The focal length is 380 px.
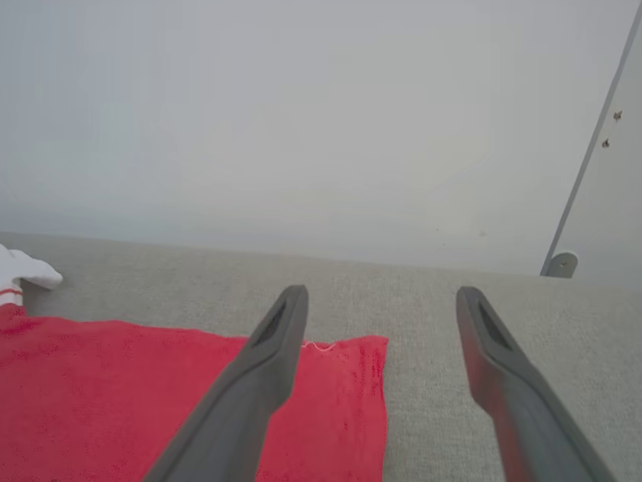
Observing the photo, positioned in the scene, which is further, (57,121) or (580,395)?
(57,121)

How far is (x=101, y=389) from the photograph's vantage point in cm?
25.2

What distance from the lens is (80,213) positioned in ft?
2.038

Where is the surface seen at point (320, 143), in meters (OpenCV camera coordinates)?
(-0.001, -0.123, 0.475)

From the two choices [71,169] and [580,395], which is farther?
[71,169]

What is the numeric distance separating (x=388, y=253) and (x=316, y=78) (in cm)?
26.1

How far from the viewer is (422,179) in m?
0.474

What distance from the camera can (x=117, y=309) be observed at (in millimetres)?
320

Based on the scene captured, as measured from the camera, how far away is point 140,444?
0.217 m

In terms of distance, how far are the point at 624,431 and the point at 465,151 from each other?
1.081 feet

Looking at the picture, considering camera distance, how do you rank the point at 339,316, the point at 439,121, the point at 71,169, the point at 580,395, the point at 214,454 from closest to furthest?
the point at 214,454 → the point at 580,395 → the point at 339,316 → the point at 439,121 → the point at 71,169

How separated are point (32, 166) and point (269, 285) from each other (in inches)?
18.60

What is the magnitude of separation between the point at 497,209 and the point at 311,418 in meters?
0.377

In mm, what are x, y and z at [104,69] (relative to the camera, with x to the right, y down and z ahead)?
(-260, -207, 481)

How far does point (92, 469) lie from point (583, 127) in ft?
1.721

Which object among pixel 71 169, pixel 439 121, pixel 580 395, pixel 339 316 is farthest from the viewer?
pixel 71 169

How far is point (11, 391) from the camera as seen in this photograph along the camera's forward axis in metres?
0.256

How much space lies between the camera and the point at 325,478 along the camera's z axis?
7.70 inches

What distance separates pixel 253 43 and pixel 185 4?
8.0cm

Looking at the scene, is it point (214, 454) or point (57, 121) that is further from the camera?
point (57, 121)

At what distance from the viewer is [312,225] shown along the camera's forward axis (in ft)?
1.804

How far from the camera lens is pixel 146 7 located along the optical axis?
42.4 cm

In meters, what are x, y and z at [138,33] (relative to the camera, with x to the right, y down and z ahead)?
(-0.206, -0.235, 0.445)
